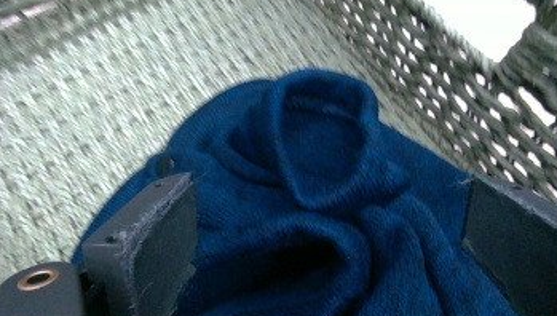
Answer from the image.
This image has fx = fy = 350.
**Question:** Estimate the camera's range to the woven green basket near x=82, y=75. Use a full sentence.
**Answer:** Looking through the camera, the woven green basket near x=82, y=75 is about 23.5 cm away.

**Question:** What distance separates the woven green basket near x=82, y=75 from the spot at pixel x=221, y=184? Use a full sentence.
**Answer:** Measured in 3D, the distance from the woven green basket near x=82, y=75 to the spot at pixel x=221, y=184 is 14.0 cm.

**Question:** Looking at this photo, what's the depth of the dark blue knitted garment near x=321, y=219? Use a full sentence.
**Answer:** In camera coordinates, the dark blue knitted garment near x=321, y=219 has a depth of 13.8 cm.

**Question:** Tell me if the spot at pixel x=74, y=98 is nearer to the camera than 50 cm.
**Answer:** Yes.

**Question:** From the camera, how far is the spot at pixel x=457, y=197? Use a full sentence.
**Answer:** The spot at pixel x=457, y=197 sits 16.7 cm from the camera.

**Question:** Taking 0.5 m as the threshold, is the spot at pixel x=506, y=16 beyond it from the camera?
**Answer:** No.

